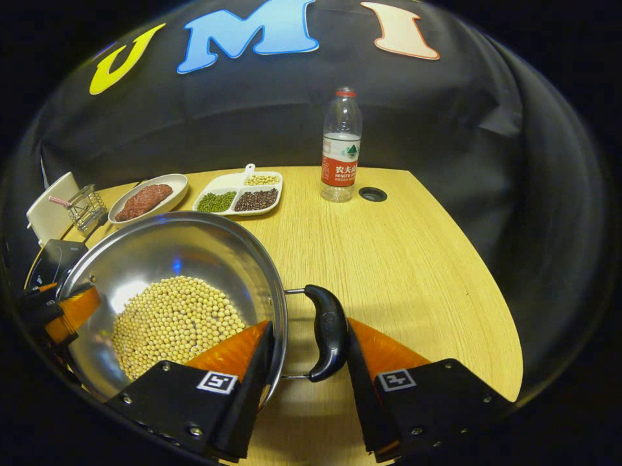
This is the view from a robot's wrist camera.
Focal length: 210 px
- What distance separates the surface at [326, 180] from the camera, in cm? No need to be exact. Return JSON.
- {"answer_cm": 35}
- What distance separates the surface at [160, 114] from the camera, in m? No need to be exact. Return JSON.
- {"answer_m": 0.35}
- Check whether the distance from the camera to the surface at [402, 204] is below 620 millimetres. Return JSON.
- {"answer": true}
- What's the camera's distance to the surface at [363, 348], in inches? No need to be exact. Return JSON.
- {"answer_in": 4}
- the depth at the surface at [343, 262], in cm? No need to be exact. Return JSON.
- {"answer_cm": 26}
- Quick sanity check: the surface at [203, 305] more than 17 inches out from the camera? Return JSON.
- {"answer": false}
